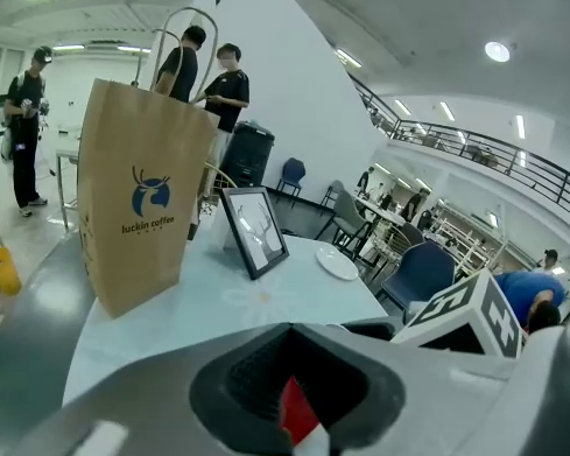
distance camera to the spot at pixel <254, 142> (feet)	7.1
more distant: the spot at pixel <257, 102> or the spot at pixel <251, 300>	spot at pixel <257, 102>
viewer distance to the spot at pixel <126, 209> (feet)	0.4
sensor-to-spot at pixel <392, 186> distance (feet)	14.2
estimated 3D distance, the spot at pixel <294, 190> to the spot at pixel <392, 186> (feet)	9.8
